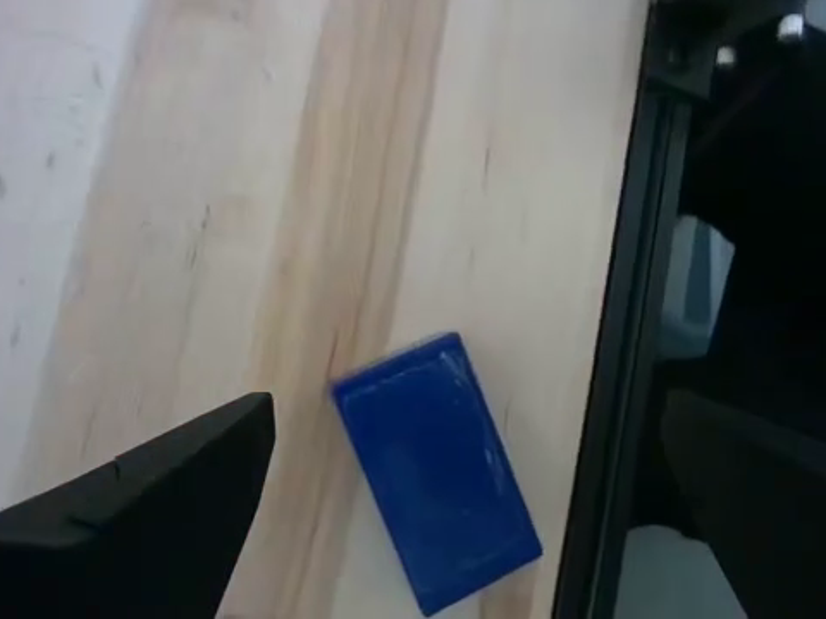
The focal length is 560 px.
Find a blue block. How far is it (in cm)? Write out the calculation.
Location: (410, 403)
Opposite edges: (392, 357), (485, 584)
Apparent size = √((485 − 392)² + (584 − 357)²) = 245 px
Physical size ≈ 6.1 cm
Depth = focal length × physical size / apparent size = 560 × 6.1 / 245 = 13.9 cm
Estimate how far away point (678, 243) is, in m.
0.18
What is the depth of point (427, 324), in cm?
15.6
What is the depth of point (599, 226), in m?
0.17
